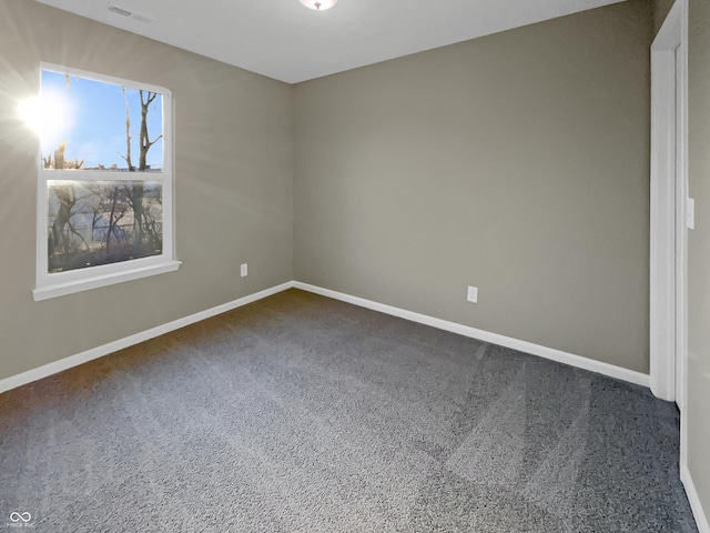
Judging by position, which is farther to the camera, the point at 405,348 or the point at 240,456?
the point at 405,348

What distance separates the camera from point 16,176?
2332 millimetres

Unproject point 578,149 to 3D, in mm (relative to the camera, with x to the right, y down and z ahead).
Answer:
(1510, -790, 2533)

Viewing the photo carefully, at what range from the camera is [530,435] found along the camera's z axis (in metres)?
1.96

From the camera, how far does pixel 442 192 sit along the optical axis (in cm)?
323

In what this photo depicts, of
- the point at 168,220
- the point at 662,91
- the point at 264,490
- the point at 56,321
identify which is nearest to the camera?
the point at 264,490

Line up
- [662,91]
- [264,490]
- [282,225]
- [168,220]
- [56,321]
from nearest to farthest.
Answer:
[264,490] → [662,91] → [56,321] → [168,220] → [282,225]

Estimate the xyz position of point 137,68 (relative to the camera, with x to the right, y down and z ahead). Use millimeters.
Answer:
(-1663, -1511, 2861)

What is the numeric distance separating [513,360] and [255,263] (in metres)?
2.71

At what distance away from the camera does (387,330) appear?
3344 millimetres

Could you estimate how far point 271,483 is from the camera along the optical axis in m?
1.63

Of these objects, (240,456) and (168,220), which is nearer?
(240,456)

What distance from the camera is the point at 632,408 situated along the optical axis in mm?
2174

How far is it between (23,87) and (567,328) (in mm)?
3929

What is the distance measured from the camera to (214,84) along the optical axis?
342 centimetres

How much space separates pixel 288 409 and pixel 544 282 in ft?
6.60

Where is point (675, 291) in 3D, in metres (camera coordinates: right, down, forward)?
(1.88, 0.15, 2.21)

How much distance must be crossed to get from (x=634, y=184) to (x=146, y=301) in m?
3.65

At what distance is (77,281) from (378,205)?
2538 mm

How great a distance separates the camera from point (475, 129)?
2.98 metres

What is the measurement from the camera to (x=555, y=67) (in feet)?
8.42

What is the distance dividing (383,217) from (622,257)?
77.1 inches

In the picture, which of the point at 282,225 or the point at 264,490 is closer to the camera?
the point at 264,490
